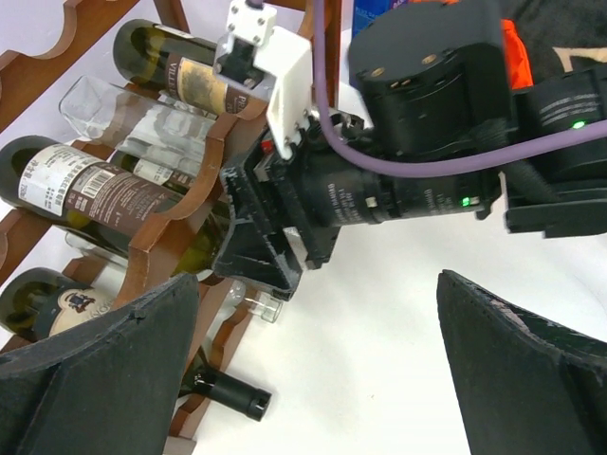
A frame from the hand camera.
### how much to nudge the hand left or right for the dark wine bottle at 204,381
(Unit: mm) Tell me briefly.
Should be 116 millimeters left.

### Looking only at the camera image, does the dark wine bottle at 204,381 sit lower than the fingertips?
Yes.

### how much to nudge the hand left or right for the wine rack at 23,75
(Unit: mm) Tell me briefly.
Should be 248 millimeters left.

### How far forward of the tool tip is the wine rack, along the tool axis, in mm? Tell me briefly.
Roughly 237 millimeters ahead of the tips.

